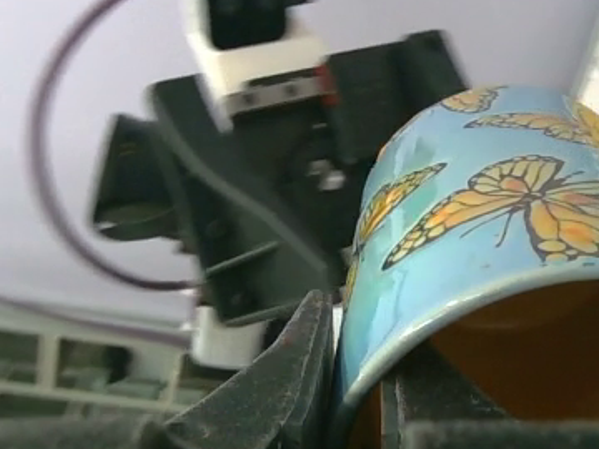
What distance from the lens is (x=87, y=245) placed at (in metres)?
0.781

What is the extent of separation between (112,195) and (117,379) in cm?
261.5

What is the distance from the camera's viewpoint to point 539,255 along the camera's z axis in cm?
9.0

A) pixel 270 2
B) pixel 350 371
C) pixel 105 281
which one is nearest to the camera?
pixel 350 371

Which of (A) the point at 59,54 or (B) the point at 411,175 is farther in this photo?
(A) the point at 59,54

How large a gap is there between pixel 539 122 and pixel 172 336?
28.94 inches

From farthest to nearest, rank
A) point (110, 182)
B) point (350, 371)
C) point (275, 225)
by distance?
1. point (110, 182)
2. point (275, 225)
3. point (350, 371)

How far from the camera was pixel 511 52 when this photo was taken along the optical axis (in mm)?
698

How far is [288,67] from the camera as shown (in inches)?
11.78

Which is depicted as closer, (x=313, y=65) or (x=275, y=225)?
(x=275, y=225)

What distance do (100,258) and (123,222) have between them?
0.457 metres

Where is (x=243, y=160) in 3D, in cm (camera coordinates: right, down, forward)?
(-2.0, -2.4, 24.7)

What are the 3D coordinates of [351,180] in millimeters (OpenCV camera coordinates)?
(24, -20, 295)

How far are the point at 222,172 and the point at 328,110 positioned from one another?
0.255ft

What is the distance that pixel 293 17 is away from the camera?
1.003 ft

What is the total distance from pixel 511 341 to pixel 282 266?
0.286 feet

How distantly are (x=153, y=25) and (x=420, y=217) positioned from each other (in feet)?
2.009

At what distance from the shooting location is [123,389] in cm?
279.1

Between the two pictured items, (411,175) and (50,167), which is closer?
(411,175)

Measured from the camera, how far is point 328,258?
0.667ft

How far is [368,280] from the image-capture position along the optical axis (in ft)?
0.384

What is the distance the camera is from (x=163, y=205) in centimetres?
34.7

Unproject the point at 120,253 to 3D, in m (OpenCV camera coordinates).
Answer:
(-0.202, 0.033, 0.784)
